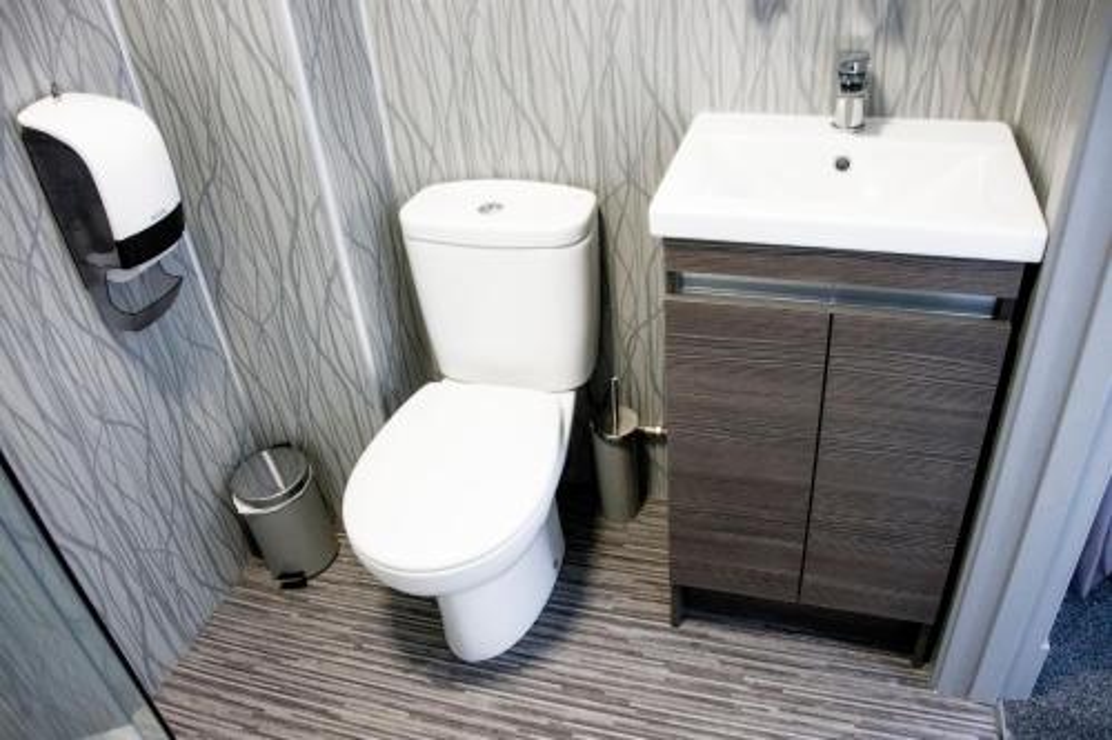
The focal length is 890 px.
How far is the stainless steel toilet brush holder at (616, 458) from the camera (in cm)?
205.9
